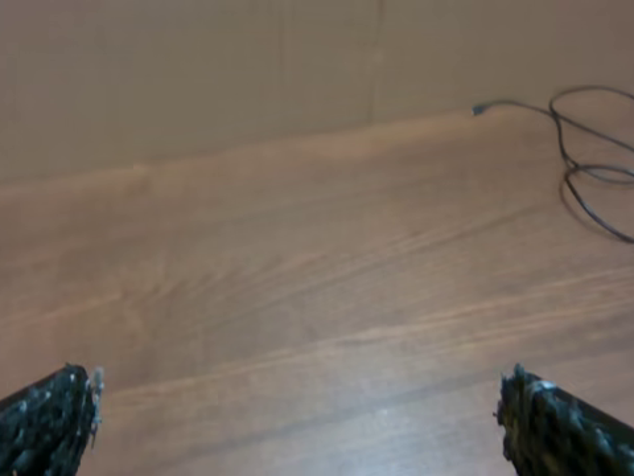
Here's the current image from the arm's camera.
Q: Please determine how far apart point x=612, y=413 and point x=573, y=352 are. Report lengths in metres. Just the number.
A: 0.061
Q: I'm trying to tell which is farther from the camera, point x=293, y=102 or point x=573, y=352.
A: point x=293, y=102
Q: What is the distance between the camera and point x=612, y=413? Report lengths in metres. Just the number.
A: 0.387
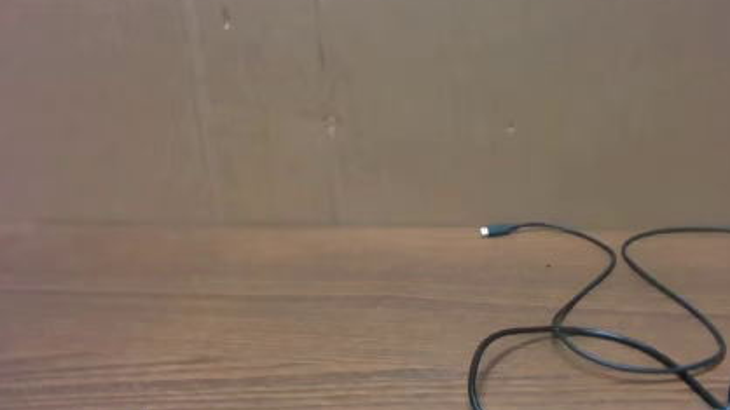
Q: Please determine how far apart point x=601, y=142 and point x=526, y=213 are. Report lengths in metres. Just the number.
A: 0.109
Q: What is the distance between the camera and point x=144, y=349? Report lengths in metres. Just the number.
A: 0.460
